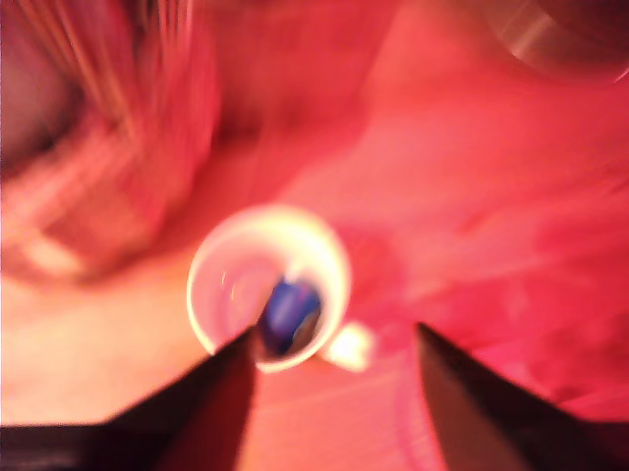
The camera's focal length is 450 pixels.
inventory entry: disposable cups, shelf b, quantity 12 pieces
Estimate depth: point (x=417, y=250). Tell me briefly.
I'd estimate 31.8 cm.
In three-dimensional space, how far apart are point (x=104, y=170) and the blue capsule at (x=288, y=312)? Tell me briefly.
Close to 12.2 cm.
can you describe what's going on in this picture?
a blurry close-up looks down at a pale round cup with a small dark blue object inside, on a surface lit in strong red and orange. two dark gripper fingers reach in from the bottom edge. there's something blurry on the left and part of a dark, shiny round thing in the top right corner.
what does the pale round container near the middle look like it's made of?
it looks like it's made of smooth plastic.
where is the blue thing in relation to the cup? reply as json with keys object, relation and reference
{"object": "blue thing", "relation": "in", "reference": "cup"}
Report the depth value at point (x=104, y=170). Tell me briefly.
Maybe 20.2 cm.
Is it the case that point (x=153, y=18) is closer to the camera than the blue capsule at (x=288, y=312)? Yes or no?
Yes
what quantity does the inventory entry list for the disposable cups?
12 pieces
